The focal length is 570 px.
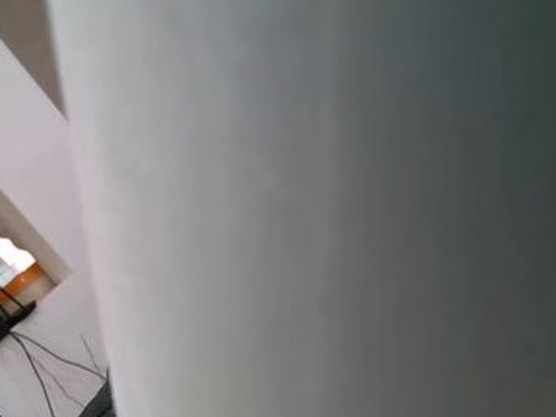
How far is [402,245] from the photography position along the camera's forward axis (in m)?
0.044

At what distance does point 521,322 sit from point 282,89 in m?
0.027

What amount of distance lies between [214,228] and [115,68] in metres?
0.016

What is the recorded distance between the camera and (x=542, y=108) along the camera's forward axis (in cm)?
4.2

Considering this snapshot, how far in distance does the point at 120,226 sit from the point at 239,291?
0.043 feet

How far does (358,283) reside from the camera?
45 mm

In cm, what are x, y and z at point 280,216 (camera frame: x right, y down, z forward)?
(0.0, 0.1, 4.5)

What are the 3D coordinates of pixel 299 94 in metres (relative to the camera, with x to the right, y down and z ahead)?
(0.001, -0.008, 0.042)

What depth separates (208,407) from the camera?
52 millimetres

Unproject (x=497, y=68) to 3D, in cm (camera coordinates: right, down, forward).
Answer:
(1.5, -1.0, 4.1)

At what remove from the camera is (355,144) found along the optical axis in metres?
0.042

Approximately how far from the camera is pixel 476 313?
46 mm

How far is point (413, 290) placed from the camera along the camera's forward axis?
4.5 cm

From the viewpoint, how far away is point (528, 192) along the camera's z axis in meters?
0.044

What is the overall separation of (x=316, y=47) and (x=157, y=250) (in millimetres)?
22

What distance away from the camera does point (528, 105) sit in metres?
0.042

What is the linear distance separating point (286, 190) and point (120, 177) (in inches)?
0.62

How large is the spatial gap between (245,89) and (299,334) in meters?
0.020
